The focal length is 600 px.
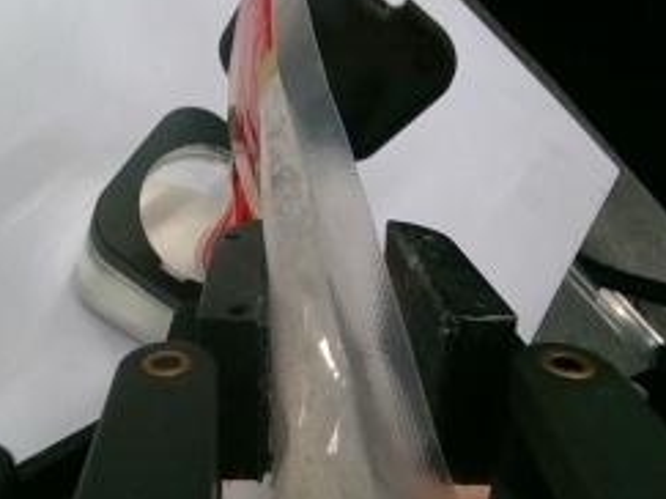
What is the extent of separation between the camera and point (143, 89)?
31.4cm

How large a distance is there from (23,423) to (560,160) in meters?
0.390

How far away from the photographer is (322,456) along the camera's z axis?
0.249 feet

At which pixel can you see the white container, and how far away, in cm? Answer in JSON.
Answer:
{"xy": [141, 264], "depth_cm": 20.2}

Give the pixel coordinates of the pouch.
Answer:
(305,209)

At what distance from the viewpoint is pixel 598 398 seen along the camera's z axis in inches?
2.81

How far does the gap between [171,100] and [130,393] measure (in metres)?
0.280

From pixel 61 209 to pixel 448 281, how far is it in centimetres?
23.6

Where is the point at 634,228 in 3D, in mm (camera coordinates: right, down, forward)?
(700, -47, 1473)

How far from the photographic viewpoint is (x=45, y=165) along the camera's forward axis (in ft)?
0.905

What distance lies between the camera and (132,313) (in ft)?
0.827

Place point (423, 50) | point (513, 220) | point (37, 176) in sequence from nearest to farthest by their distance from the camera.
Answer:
1. point (423, 50)
2. point (37, 176)
3. point (513, 220)

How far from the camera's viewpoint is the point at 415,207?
14.95 inches

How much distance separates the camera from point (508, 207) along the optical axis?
0.419 m

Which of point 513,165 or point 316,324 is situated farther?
point 513,165

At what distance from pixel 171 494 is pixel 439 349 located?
0.139 ft

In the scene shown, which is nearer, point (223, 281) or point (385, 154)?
point (223, 281)

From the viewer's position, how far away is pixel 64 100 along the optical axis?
29.0 cm

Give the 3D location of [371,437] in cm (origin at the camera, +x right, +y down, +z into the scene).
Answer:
(0.5, 2.4, 7.6)
